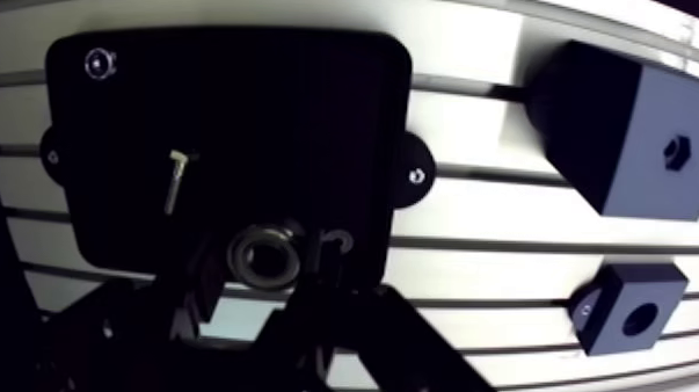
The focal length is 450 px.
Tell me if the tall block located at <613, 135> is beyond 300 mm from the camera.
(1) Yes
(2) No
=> 2
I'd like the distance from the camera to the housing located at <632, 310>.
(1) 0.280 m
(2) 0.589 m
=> 1
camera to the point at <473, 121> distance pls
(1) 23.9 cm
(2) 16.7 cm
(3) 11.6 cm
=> 1
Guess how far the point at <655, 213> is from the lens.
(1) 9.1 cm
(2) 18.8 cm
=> 2
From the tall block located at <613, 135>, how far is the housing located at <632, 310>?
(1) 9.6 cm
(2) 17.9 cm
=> 2
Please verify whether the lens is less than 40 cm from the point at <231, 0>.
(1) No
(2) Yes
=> 2
